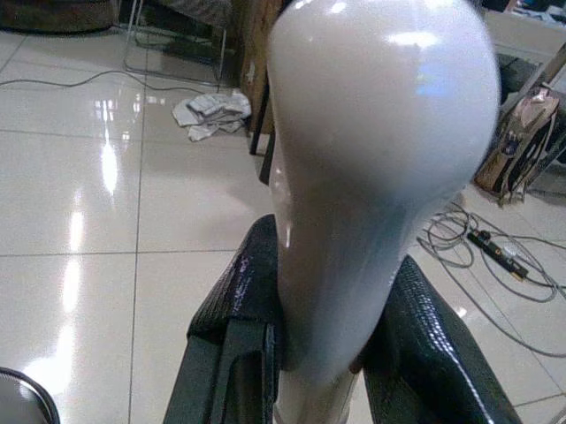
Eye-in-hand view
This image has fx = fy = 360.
point (101,251) or point (467,278) farther away: Point (467,278).
greater camera distance (point (184,109), point (111,385)): Point (184,109).
3D dist point (101,251) to point (467,278): 1124 millimeters.
depth reading for point (460,259): 1263 millimeters.
larger camera distance point (337,70) or point (65,337): Point (65,337).
straight-line distance point (184,109) to point (337,70): 1538 millimeters.
